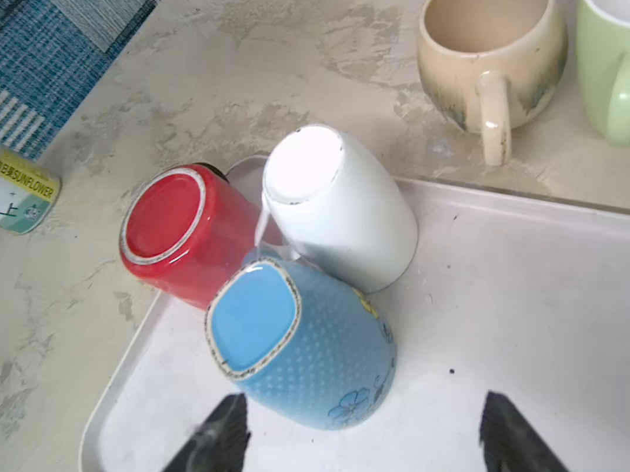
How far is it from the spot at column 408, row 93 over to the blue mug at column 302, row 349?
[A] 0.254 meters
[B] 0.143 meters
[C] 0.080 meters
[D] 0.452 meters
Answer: [A] 0.254 meters
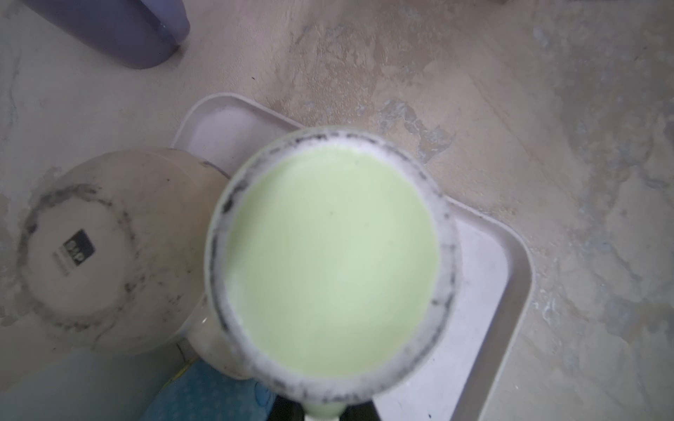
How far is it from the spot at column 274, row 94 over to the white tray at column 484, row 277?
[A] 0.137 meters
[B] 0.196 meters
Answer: [B] 0.196 meters
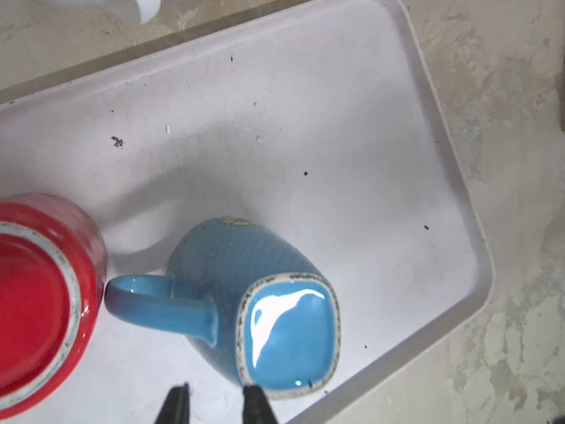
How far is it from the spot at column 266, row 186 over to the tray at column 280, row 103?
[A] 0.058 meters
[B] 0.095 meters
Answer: [A] 0.058 meters
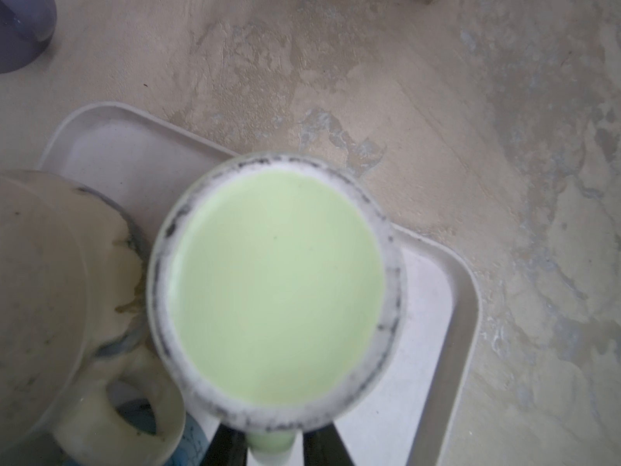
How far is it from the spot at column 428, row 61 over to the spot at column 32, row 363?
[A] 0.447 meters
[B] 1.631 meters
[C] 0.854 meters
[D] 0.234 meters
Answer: [D] 0.234 meters
